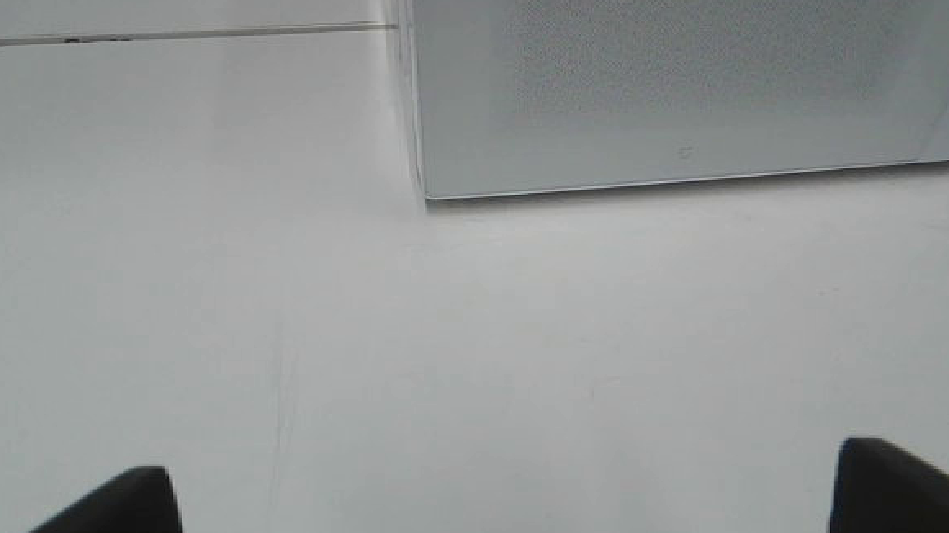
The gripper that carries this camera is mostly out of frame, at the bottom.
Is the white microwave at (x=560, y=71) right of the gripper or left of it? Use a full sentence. In this image, the white microwave at (x=560, y=71) sits on the gripper's right.
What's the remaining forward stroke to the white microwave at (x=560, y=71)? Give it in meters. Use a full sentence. In the pointing direction, the distance still to close between the jaws and the white microwave at (x=560, y=71) is 0.388 m.
